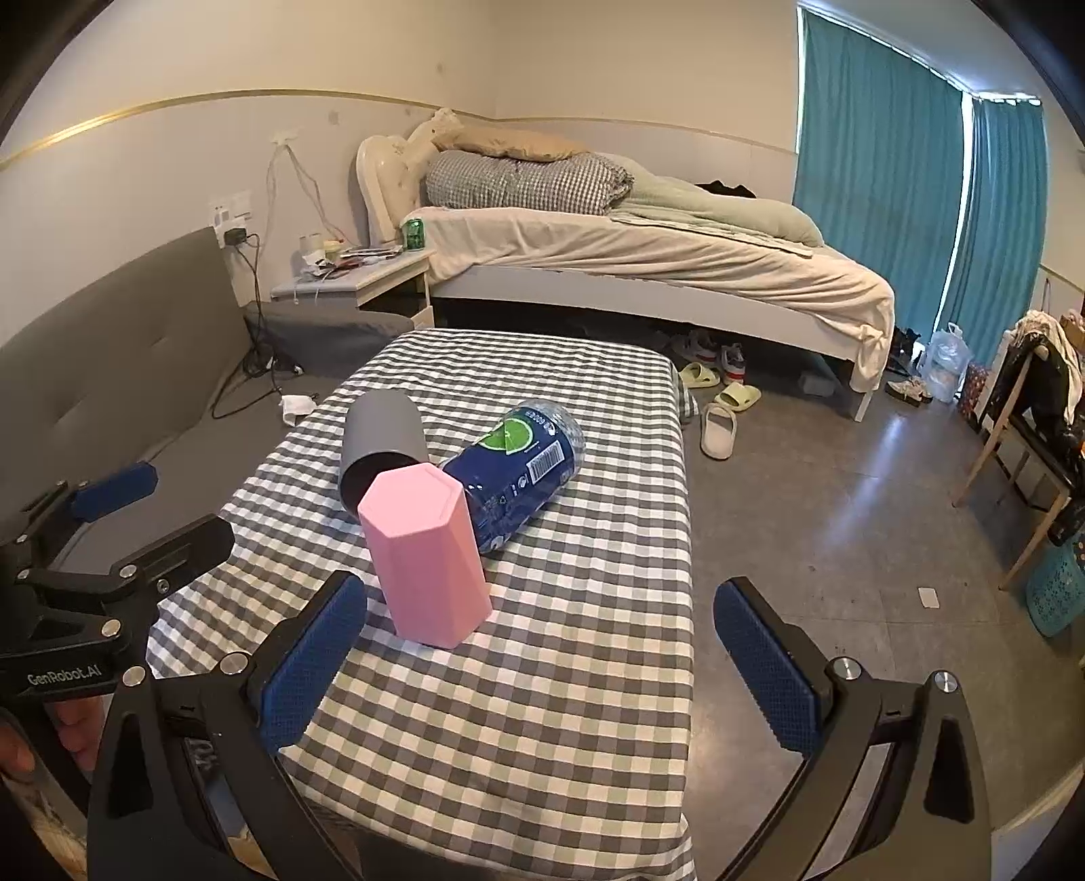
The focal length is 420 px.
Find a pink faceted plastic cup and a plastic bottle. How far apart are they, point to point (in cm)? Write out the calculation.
Pink faceted plastic cup: at (416, 521), depth ≈ 18.3 cm
Plastic bottle: at (510, 472), depth ≈ 26.5 cm
Gap in the image plane ≈ 4.2 cm
Depth gap = 26.5 − 18.3 = 8.2 cm
Straight-line distance = √(gap in the image plane² + depth gap²) = √(4.2² + 8.2²) = 9.2 cm
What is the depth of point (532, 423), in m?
0.296
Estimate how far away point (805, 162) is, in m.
1.892
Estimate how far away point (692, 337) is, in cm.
164.3
